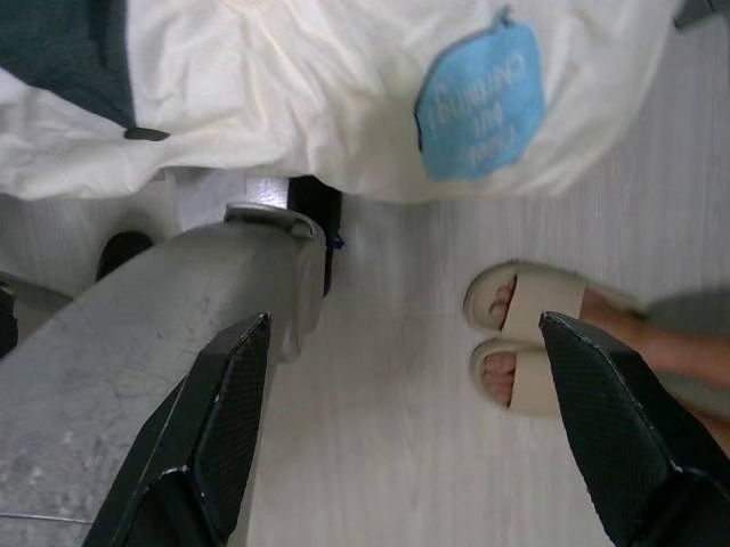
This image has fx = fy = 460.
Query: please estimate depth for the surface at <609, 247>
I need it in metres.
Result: 0.669 metres
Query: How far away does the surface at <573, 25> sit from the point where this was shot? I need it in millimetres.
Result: 243 millimetres
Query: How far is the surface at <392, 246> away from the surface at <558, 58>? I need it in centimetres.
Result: 41.9 centimetres
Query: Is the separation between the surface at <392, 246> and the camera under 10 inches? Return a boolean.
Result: false
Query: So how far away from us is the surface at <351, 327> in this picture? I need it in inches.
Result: 26.1 inches
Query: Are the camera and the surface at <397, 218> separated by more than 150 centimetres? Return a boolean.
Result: false
